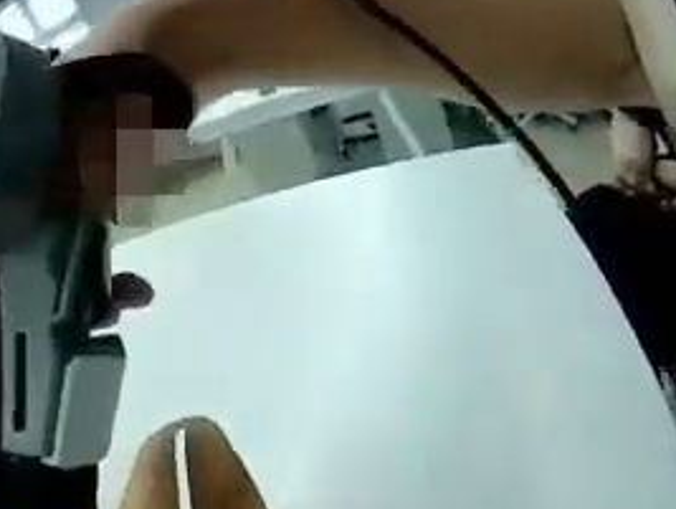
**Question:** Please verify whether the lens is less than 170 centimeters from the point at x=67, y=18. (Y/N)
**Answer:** N.

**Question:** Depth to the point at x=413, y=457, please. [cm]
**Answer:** About 32.6 centimeters.

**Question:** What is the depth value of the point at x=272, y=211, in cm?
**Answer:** About 82.6 centimeters.

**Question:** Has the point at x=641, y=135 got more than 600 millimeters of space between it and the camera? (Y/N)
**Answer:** Y.

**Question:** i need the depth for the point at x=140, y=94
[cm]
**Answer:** About 15.9 centimeters.

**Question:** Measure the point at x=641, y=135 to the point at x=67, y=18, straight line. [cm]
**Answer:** About 485.4 centimeters.

